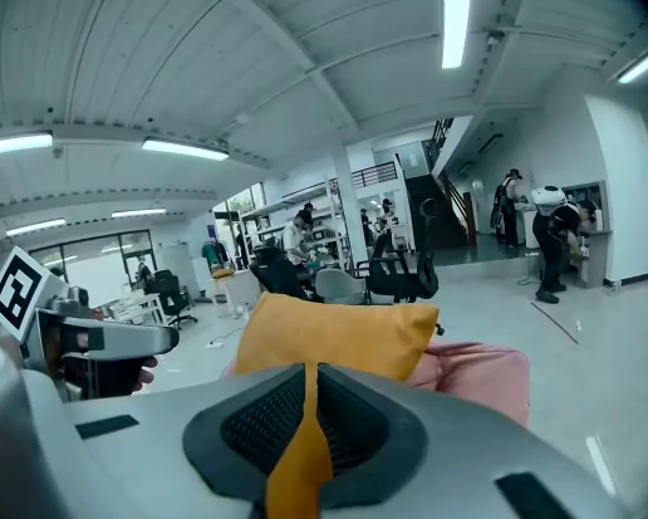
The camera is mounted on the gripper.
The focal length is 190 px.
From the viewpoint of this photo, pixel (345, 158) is 3.05 metres away.
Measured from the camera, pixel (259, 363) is 0.31 metres away.
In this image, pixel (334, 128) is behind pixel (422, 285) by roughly 1.40 metres.
